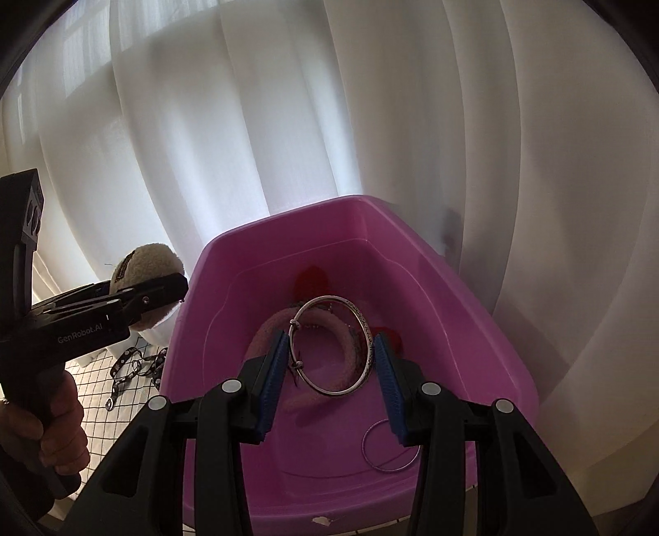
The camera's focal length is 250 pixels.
<question>Which is closer: pixel (286, 178), pixel (507, 252)?</question>
<answer>pixel (507, 252)</answer>
<question>Camera-to-pixel (340, 382) range? A rough figure will do. Write numbers in words.</question>
<answer>thirty-one centimetres</answer>
<question>For this image, determine the depth of pixel (272, 220). A rough figure will do. Write numbers in words.</question>
<answer>thirty-five centimetres</answer>
<question>Distance of pixel (307, 139) from the lens? A rough figure will do. Write numbers in words.</question>
<answer>thirty-two centimetres</answer>
<question>Guess how far pixel (262, 83) is from the lens. A rough figure will do. Write numbers in words.</question>
<answer>twenty-five centimetres</answer>
<question>Judging from the image, how far is pixel (340, 382) from pixel (176, 96)? A rough figure will do. Write numbers in words.</question>
<answer>forty-seven centimetres</answer>
<question>Depth to pixel (176, 96), please. A rough figure will do. Write numbers in words.</question>
<answer>twenty-five centimetres</answer>
